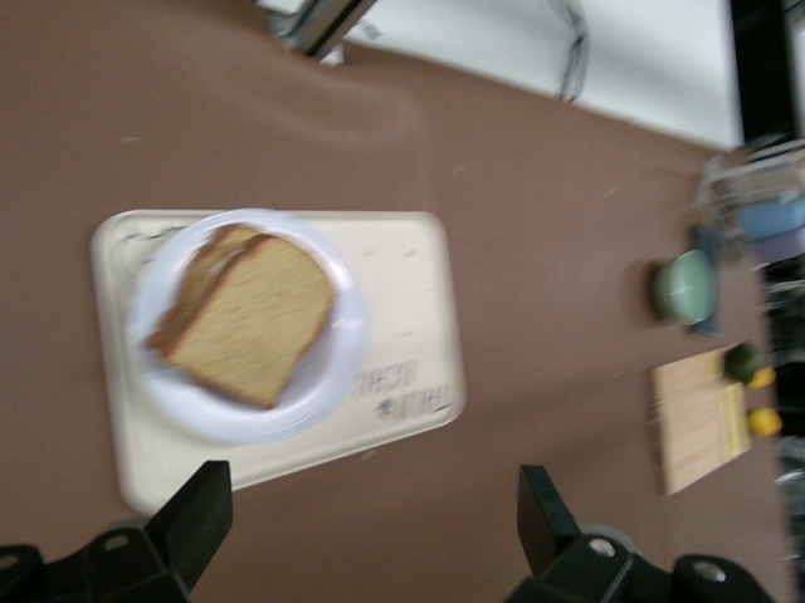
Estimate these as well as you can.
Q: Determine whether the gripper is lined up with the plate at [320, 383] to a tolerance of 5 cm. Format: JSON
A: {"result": false}
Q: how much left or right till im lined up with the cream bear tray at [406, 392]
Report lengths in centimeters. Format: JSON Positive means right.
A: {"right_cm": 1}
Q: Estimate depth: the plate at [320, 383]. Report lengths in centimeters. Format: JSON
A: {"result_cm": 50}
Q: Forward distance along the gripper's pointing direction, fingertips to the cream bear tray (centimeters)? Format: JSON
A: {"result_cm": 42}
